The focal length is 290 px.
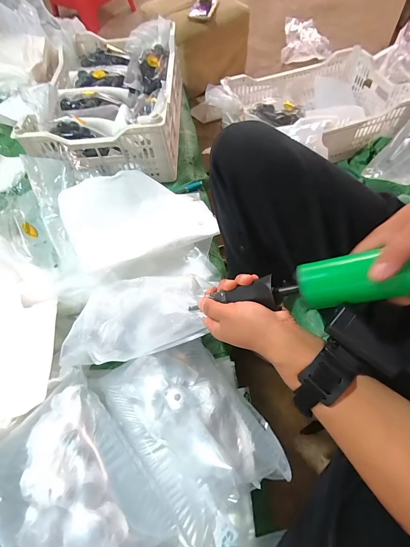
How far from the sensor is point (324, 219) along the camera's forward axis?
0.382 meters

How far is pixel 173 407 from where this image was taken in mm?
375

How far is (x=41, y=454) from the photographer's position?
375 millimetres

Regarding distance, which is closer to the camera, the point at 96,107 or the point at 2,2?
the point at 96,107

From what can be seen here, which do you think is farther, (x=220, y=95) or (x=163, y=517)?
(x=220, y=95)

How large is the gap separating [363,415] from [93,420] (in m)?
0.356

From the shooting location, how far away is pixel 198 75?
3.520ft

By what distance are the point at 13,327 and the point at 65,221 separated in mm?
224

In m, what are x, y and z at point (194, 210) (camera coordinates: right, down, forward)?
(-0.024, -0.142, 0.641)

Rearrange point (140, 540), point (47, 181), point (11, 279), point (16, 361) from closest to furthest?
point (140, 540) → point (16, 361) → point (11, 279) → point (47, 181)

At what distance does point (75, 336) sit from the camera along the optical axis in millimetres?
447

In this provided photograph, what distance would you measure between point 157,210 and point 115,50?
58.1 cm

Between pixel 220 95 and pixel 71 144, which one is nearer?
pixel 71 144

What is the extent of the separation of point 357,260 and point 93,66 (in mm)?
913

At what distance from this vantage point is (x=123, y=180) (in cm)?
61.8

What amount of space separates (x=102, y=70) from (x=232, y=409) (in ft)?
2.984

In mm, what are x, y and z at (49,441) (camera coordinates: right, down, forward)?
(-210, 226, 388)

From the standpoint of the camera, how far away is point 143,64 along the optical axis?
2.570ft

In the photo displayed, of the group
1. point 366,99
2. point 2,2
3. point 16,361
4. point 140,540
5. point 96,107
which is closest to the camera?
point 140,540

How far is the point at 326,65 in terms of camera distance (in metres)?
0.965

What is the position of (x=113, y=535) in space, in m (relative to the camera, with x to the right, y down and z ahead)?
(-0.105, 0.302, 0.331)

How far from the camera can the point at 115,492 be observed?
36.7cm

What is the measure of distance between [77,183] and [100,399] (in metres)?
0.452
